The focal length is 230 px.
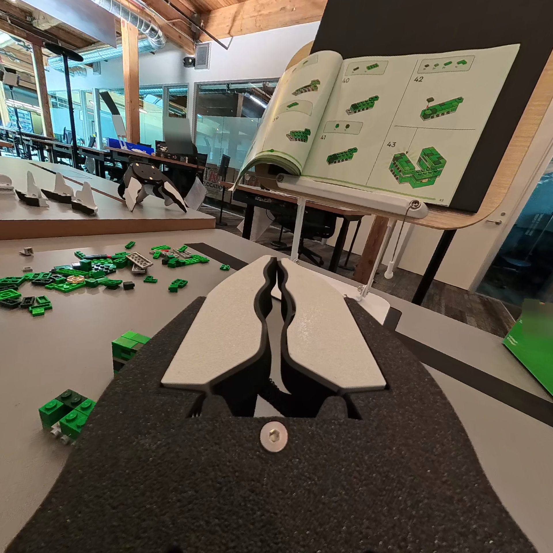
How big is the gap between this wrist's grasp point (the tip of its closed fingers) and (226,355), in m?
0.08

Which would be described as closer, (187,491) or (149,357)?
(187,491)

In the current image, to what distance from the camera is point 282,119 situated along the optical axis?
30.5 centimetres

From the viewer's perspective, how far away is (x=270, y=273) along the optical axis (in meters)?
0.11

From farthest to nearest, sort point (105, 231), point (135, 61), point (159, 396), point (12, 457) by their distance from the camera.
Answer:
point (135, 61)
point (105, 231)
point (12, 457)
point (159, 396)

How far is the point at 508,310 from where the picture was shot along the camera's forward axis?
264.6 centimetres

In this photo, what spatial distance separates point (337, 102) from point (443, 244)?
118.5 centimetres

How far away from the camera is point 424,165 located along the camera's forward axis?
275 millimetres

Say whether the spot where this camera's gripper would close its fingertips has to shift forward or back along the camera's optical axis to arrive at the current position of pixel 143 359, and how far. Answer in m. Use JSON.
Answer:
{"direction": "back", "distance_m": 0.074}

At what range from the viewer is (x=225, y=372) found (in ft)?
0.22

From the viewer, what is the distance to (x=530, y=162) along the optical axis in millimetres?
2539

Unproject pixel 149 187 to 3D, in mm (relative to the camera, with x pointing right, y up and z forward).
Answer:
(-338, 237, 620)

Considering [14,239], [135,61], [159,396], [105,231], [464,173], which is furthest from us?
[135,61]

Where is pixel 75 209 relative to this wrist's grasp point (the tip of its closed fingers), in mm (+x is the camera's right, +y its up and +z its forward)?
(-410, 127, 330)

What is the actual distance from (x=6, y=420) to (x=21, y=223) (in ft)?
1.20

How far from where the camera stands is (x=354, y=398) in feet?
0.20

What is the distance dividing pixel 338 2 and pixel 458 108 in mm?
257

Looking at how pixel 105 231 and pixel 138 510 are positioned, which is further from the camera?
pixel 105 231

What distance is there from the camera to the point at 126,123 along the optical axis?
4.32 metres

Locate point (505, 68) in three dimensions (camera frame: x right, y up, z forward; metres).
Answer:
(0.245, 0.221, 0.248)

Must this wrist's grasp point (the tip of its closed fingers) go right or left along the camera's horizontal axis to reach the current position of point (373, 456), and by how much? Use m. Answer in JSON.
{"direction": "right", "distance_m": 0.019}

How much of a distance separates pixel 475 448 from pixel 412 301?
1.33 meters

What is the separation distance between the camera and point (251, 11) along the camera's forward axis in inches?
150.66

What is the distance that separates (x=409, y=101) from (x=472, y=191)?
0.14m

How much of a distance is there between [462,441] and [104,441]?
0.08 metres

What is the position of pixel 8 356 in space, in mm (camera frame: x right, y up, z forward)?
(-205, -61, 177)

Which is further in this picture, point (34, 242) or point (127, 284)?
point (34, 242)
